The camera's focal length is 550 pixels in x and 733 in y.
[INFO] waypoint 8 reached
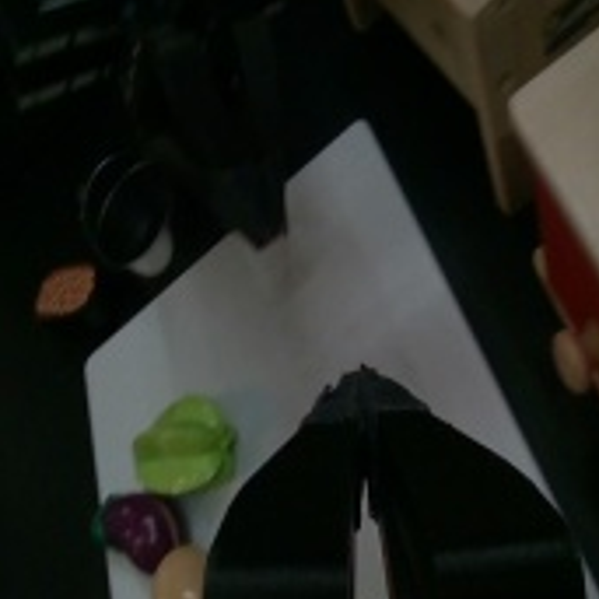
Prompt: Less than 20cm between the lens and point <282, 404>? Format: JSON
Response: {"result": false}

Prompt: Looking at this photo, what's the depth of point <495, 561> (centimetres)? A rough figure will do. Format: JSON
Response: {"result_cm": 7}

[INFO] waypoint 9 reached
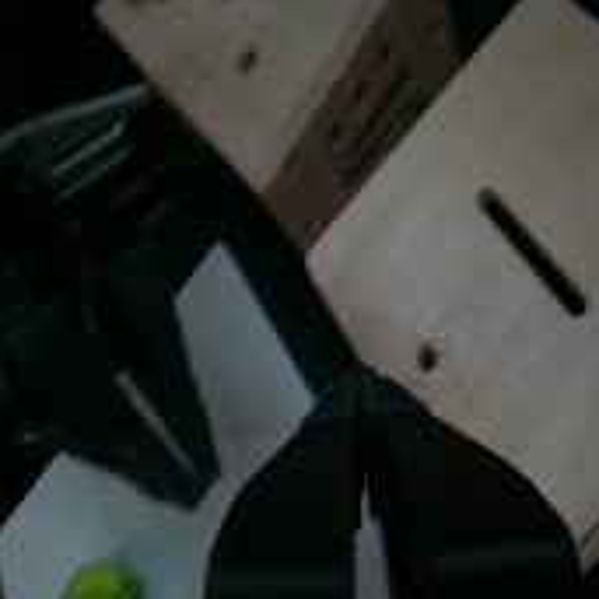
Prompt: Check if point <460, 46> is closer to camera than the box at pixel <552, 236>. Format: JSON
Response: {"result": false}

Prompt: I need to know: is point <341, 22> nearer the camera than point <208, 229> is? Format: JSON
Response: {"result": true}

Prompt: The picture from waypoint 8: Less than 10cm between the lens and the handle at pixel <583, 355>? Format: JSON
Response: {"result": false}

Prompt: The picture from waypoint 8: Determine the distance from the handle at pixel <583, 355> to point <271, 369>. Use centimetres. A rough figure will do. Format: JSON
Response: {"result_cm": 20}

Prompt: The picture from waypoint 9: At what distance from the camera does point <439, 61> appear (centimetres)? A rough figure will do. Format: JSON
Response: {"result_cm": 30}

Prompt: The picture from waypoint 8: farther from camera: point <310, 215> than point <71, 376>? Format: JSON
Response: {"result": false}

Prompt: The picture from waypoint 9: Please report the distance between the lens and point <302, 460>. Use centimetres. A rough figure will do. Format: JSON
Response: {"result_cm": 10}

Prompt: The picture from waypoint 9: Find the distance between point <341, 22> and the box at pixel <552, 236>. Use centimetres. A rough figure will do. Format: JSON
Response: {"result_cm": 13}

